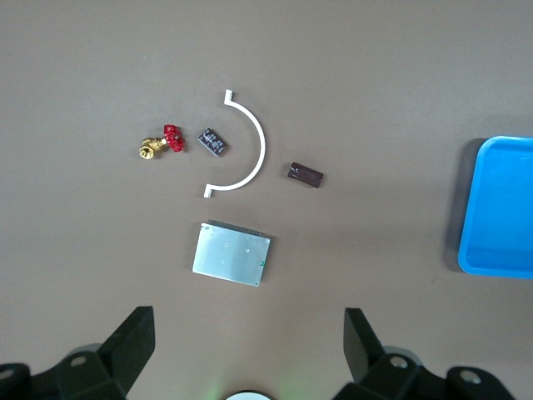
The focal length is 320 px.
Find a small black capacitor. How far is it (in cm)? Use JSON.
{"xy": [213, 142], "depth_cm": 58.0}
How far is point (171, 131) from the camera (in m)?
0.56
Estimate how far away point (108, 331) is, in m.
0.67
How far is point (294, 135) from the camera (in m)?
0.60
